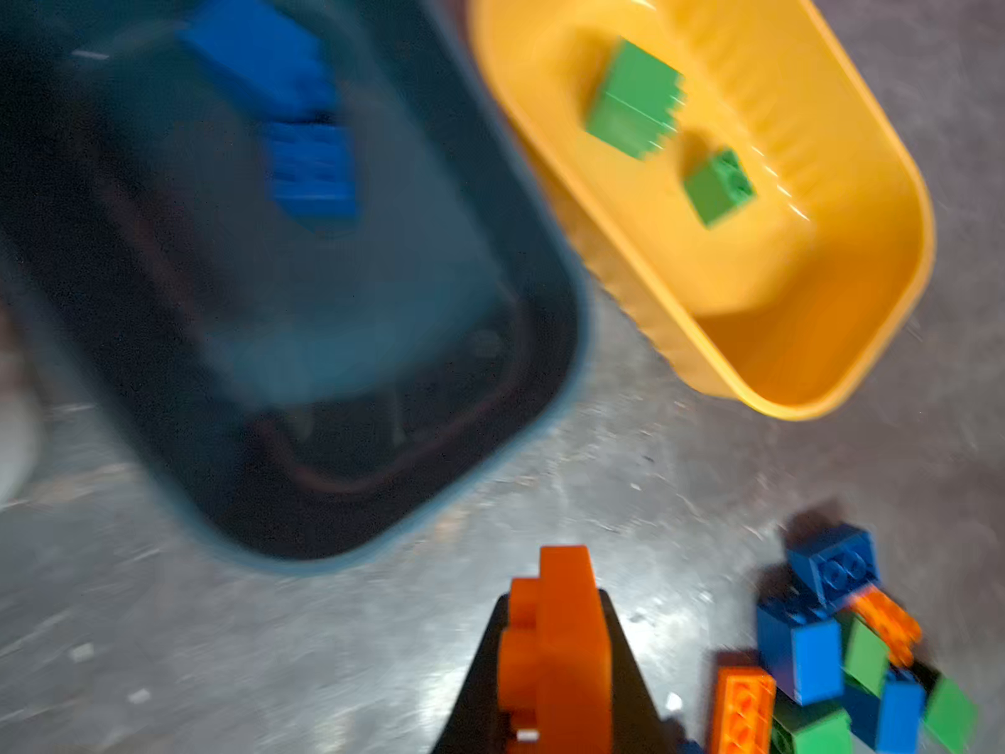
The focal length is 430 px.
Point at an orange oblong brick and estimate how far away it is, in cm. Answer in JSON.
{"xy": [746, 687], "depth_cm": 25.7}
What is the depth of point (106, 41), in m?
0.182
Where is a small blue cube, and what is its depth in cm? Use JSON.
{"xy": [796, 629], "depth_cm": 24.1}
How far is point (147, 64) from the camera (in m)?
0.190
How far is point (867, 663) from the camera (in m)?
0.256
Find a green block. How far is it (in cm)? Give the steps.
Pixel: (637, 100)
Edge pixels: (602, 85), (676, 122)
Span in pixels = √((676 - 602)² + (122 - 85)²) = 83 px
True span ≈ 4.3 cm
Depth = focal length · true span / span in pixels = 430 · 4.3 / 83 = 22.3 cm
